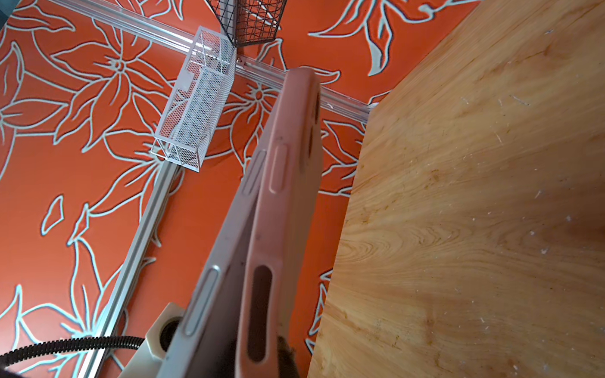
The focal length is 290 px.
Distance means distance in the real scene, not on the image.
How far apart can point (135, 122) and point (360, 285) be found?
0.603m

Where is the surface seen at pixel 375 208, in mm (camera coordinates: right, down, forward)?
(128, 33, 559)

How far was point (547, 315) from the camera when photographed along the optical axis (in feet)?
0.784

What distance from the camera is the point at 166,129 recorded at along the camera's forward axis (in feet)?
1.690

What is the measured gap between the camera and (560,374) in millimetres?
220

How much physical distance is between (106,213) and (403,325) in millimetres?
608

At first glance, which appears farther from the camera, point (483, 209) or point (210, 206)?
point (210, 206)

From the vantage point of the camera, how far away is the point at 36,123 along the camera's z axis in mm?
588

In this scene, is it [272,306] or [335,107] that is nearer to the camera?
[272,306]

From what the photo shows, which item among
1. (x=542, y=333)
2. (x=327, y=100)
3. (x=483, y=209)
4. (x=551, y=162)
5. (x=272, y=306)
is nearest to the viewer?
(x=272, y=306)

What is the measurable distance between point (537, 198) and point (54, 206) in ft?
2.614

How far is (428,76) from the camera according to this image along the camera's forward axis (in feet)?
1.739

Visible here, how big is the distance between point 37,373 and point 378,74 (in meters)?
0.921

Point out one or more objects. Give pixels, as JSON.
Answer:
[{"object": "pink phone case", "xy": [281, 223]}]

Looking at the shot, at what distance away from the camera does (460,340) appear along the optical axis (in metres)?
0.297

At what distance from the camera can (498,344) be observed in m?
0.264

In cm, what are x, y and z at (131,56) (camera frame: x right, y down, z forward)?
(-43.7, -31.8, 68.1)

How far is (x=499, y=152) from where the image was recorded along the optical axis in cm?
33.1
